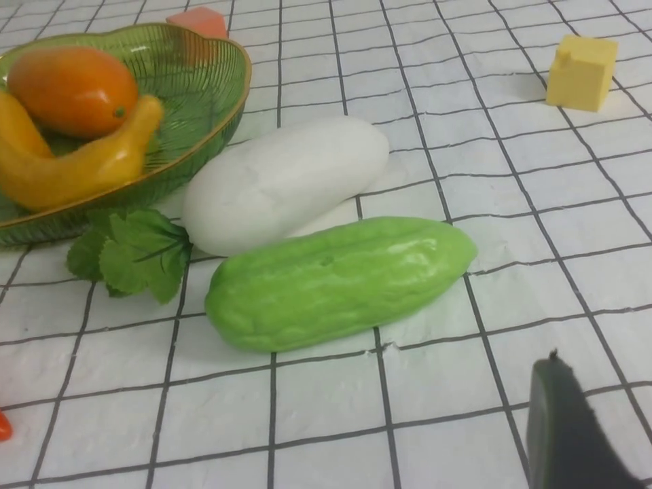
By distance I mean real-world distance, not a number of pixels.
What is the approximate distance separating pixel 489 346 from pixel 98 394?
7.01 inches

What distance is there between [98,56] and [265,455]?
12.45 inches

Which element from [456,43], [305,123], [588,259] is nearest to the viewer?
[588,259]

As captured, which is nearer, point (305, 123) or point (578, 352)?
point (578, 352)

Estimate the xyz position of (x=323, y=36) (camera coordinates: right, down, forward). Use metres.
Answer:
(-0.002, -0.186, 0.559)

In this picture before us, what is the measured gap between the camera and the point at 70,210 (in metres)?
0.34

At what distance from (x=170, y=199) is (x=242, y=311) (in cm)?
15.3

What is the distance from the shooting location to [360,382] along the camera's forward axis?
0.27 m

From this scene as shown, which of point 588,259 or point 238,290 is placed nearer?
point 238,290

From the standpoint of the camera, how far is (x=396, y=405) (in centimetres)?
25.6

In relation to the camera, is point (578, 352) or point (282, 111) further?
point (282, 111)

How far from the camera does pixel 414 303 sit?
0.895 ft

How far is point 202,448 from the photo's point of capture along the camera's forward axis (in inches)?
10.15

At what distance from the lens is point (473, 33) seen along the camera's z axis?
51.8cm

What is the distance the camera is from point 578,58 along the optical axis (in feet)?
1.24

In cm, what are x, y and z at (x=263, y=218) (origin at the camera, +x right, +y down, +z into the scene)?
(-3.2, -1.3, 31.9)

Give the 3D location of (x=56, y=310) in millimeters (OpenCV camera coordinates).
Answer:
(-140, 35, 336)

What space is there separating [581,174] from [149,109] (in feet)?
0.86

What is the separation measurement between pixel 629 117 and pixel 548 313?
0.18m

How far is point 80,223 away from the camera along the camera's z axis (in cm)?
35.7

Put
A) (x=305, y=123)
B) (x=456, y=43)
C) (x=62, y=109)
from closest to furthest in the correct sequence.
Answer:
(x=305, y=123)
(x=62, y=109)
(x=456, y=43)

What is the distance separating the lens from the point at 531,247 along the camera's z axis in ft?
1.02

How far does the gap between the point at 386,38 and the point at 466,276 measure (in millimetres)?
304
